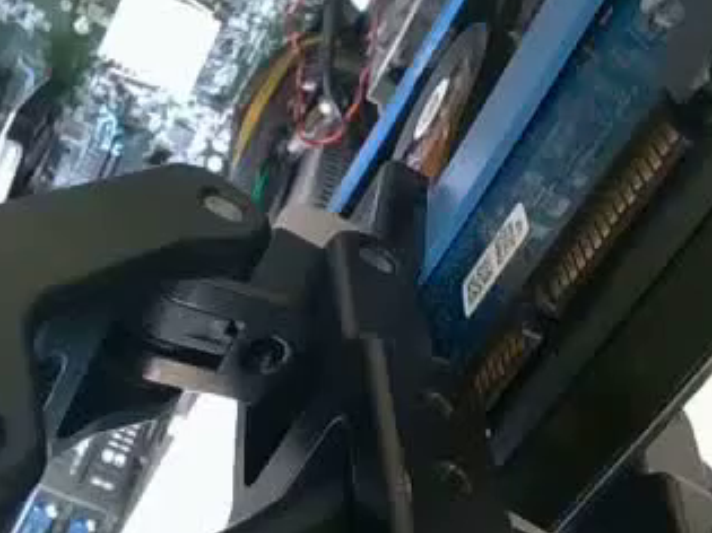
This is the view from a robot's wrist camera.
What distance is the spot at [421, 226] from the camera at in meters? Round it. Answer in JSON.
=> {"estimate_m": 0.14}
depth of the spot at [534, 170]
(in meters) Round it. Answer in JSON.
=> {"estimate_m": 0.12}
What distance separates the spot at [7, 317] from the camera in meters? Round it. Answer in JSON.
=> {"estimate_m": 0.08}
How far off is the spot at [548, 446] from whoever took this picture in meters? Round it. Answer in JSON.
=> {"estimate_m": 0.11}
